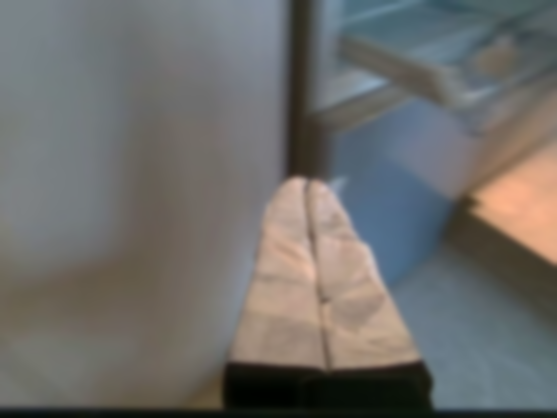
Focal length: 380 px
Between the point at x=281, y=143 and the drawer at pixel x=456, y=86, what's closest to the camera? The drawer at pixel x=456, y=86
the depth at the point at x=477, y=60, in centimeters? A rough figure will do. Around 61 cm
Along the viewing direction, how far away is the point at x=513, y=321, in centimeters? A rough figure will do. Around 117 cm
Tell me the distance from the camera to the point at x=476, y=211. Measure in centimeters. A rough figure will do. Around 149 cm
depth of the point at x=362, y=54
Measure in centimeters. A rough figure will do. Around 57 cm
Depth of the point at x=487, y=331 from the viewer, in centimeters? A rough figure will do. Around 115 cm
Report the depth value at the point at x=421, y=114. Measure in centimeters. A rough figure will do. Around 70 cm
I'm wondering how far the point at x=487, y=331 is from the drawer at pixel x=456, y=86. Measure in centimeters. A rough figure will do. Around 94 cm
